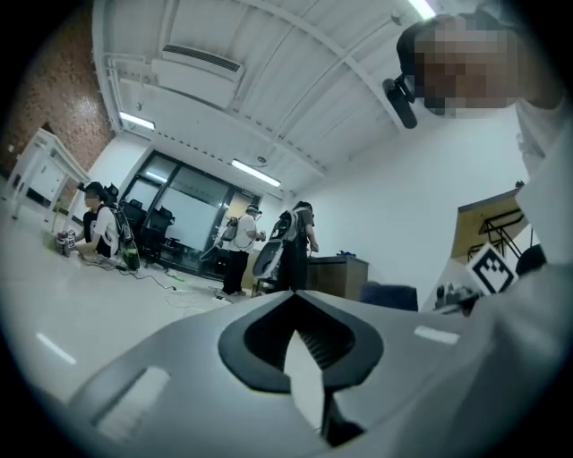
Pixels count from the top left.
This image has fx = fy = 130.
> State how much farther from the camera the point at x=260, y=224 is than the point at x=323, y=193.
0.83 m
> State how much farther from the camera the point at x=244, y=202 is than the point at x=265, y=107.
1.81 m
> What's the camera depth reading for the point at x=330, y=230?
2.22 m
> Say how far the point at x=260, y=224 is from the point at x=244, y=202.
0.79 m
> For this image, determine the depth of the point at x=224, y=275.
2.93 m
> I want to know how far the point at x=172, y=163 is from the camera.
2.76 m
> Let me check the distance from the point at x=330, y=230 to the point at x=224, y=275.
2.60 m
